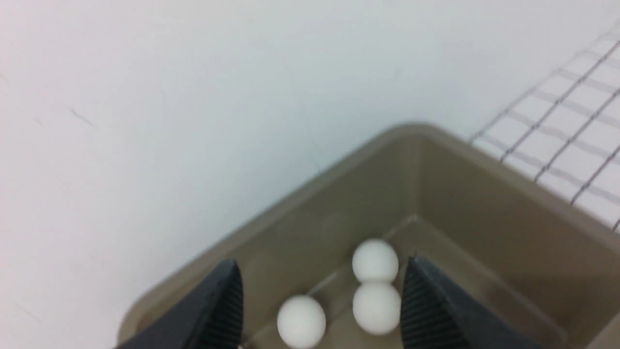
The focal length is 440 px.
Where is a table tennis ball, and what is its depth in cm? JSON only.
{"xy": [302, 321], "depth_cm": 33.7}
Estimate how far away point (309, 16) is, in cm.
27.9
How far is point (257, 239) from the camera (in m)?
0.33
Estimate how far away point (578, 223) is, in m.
0.30
